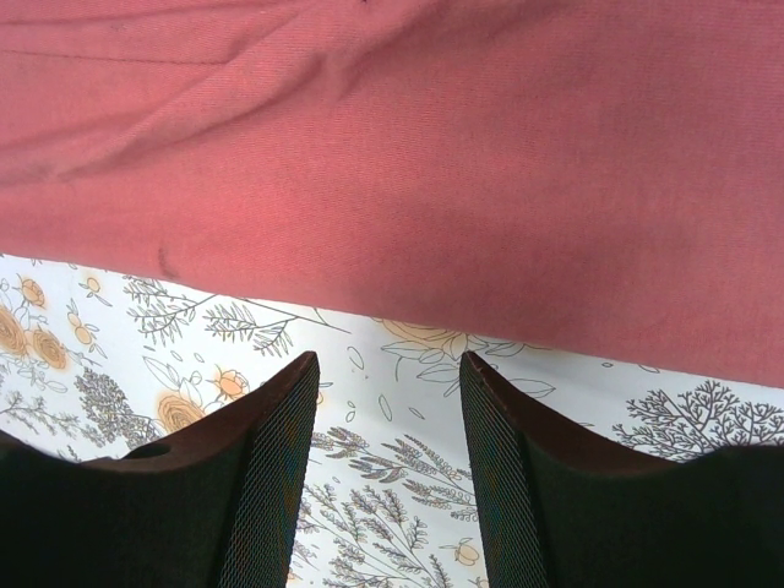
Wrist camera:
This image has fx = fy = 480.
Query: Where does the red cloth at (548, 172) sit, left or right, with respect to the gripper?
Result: right
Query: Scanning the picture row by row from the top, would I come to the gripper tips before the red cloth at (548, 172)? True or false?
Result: False.
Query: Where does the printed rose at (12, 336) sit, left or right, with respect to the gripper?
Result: left
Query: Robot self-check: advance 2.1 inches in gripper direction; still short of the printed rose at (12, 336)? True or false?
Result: True.
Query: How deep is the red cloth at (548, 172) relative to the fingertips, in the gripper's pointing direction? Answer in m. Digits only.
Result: 0.032
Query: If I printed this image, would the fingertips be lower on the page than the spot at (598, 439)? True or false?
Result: False.
